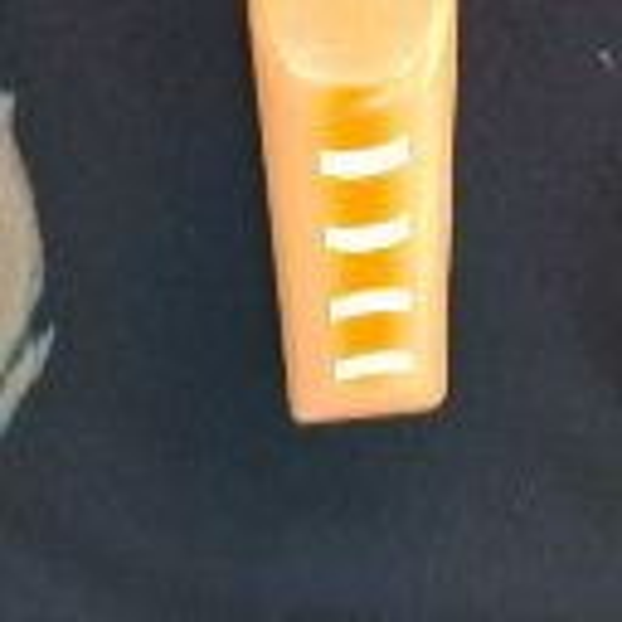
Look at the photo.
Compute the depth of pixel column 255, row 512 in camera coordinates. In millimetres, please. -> It's about 216 mm away.
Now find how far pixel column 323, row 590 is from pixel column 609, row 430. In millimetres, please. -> About 113 mm apart.
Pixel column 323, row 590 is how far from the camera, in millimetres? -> Maybe 232 mm.
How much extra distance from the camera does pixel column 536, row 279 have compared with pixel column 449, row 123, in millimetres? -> 38 mm more distance.
